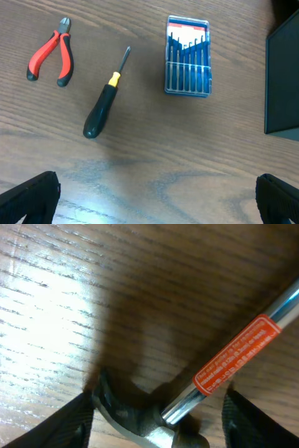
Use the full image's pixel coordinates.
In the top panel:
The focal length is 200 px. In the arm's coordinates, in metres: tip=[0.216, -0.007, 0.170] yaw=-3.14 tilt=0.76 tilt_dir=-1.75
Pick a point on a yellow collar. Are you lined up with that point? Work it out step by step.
Yellow collar: pixel (114, 79)
Where the gripper would land if lowered vertically: (133, 175)
Gap right in the picture ≈ -0.034 m
Gap up in the picture ≈ 0.129 m
Picture right, in the arm's axes = (cos(yaw), sin(yaw)) = (cos(-3.14), sin(-3.14)) = (-1.000, -0.002)
Picture up, in the arm's axes = (-sin(yaw), cos(yaw)) = (0.002, -1.000)
Move = gap right × picture right + gap up × picture up = -0.034 × (-1.000, -0.002) + 0.129 × (0.002, -1.000) = (0.034, -0.129) m
Target = tip + move = (0.216, -0.007) + (0.034, -0.129) = (0.250, -0.136) m
Length of the move = √(0.034² + (-0.129)²) = 0.133 m
Lined up (within 0.02 m)? 0.133 ≥ 0.02, so no
